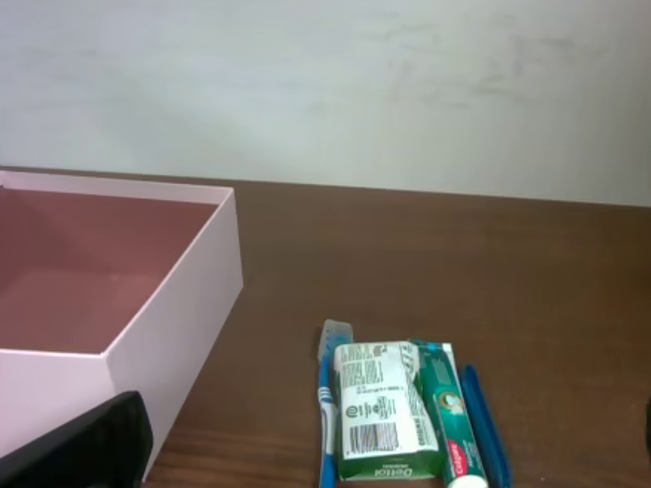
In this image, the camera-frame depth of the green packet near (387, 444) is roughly 25.3 cm.
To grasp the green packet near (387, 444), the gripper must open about 4.8 cm.
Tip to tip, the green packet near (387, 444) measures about 8.3 cm.
